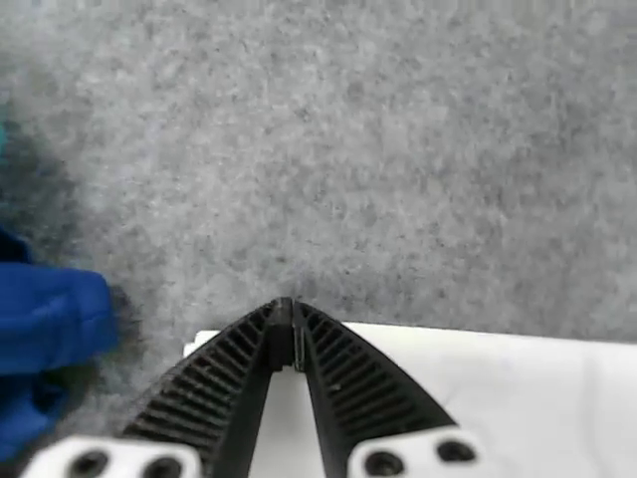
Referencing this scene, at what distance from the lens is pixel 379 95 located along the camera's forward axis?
0.135m

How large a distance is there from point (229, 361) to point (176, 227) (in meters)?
0.046

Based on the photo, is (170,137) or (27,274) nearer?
(27,274)

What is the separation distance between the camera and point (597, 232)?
12.9 centimetres

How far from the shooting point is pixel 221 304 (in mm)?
126

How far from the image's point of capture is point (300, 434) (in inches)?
4.79

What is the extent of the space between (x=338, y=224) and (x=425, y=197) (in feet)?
0.086

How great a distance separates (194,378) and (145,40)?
0.101 metres

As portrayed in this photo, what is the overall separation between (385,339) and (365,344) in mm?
20

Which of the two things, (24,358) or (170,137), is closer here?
(24,358)

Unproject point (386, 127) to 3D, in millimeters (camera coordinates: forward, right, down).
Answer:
(133, 23, -31)

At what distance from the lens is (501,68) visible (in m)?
0.136

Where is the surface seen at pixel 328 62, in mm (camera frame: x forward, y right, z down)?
(136, 6, -52)

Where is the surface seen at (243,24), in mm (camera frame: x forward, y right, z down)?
(138, -19, -64)

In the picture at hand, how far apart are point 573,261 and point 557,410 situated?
0.041 meters

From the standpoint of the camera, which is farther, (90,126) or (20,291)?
(90,126)

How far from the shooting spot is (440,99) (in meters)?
0.135

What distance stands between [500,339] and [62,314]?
111mm

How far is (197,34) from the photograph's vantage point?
13.7cm

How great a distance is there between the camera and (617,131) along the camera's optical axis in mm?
133

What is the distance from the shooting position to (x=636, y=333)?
125 mm
